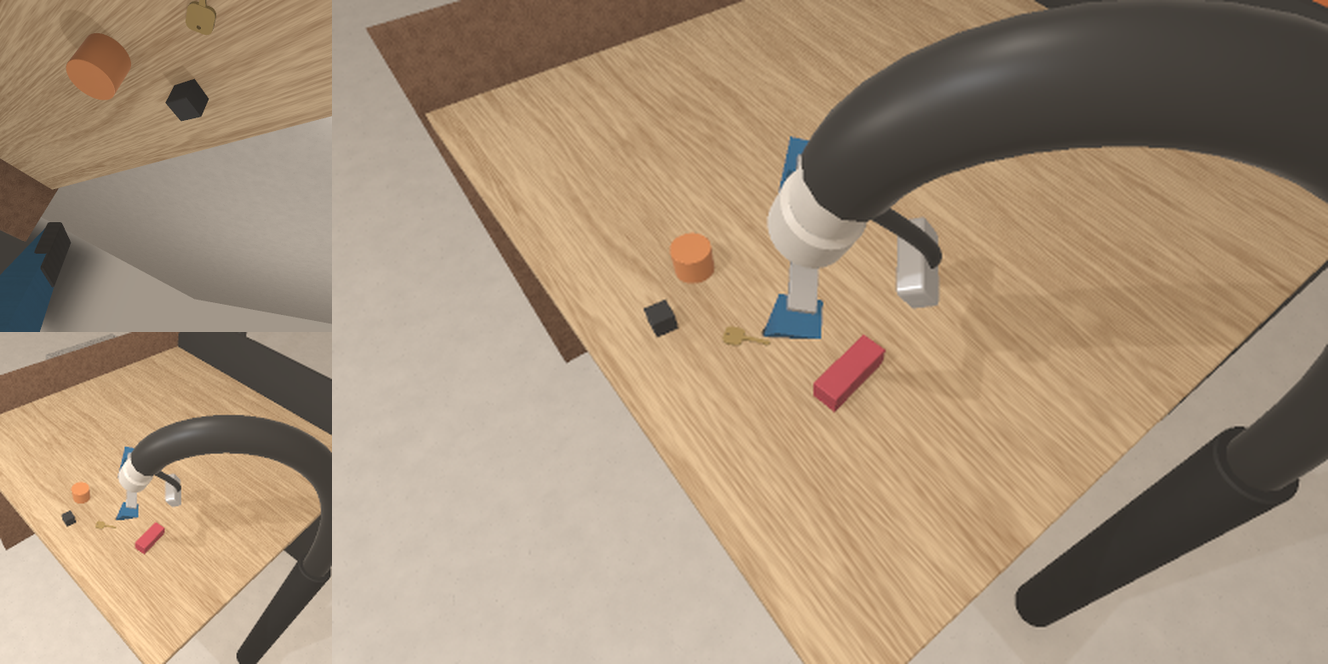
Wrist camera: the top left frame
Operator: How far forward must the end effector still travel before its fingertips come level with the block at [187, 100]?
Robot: The remaining forward travel before the fingers are even with the block at [187, 100] is 22.3 cm.
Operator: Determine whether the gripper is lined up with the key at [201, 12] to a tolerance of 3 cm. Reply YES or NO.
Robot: YES.
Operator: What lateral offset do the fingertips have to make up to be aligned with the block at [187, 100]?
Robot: The lateral offset of the block at [187, 100] from the gripper fingertips is 2.0 cm to the left.
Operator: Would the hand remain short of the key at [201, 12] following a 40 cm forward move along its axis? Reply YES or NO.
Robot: NO.
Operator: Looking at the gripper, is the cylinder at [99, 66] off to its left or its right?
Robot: The cylinder at [99, 66] lies to the gripper's left.
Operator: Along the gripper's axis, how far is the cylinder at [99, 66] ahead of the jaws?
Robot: The gripper's remaining advance to be level with the cylinder at [99, 66] is 22.8 cm.
